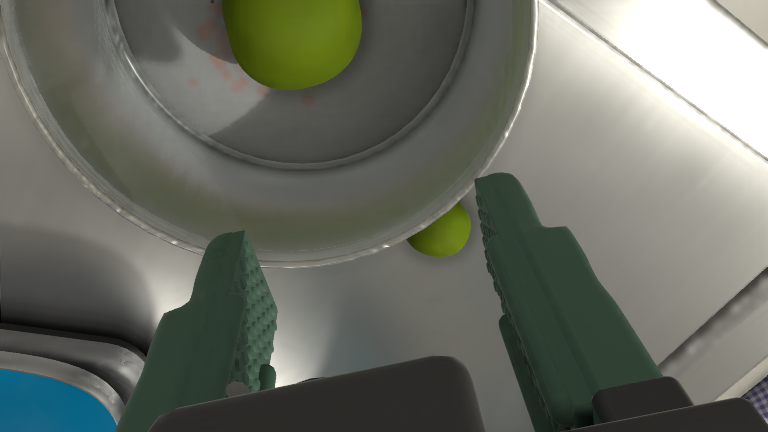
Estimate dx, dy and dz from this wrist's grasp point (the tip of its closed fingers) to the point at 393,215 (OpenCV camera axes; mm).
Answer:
(7, -9, 60)

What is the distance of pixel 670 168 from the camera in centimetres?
28.3

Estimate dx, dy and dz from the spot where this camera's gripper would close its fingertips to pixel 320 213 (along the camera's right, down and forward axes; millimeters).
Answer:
(-22, -9, 79)

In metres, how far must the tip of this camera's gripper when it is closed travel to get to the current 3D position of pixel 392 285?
0.15

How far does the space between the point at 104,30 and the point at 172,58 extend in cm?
2.6

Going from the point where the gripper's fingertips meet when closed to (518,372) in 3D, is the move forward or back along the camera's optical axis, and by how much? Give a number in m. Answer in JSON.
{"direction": "back", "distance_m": 0.035}

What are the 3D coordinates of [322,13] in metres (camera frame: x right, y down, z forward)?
(-0.021, -0.068, 0.200)

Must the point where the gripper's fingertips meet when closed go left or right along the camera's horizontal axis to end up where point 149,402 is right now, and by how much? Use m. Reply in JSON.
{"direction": "left", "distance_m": 0.038}

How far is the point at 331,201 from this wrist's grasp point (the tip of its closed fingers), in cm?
8.9

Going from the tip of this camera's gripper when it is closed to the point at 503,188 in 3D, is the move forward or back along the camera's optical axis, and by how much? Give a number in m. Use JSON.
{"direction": "back", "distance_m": 0.018}

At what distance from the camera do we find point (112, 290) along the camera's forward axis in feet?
0.99

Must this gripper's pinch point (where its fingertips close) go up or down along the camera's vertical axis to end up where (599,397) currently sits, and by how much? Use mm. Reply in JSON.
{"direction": "down", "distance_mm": 17}

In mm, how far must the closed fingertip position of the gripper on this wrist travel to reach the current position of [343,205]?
83

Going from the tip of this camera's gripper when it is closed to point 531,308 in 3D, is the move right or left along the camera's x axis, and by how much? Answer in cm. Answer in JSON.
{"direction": "right", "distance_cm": 3.0}

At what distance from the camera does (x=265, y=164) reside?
0.882ft

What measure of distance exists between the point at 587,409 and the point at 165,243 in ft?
0.81

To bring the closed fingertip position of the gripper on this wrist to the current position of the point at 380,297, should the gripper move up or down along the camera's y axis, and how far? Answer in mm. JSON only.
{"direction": "down", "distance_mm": 35}

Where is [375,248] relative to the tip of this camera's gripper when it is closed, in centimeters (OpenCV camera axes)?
(0.1, 0.3, 5.1)

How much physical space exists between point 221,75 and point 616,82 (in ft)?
0.56

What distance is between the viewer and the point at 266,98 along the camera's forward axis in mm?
253
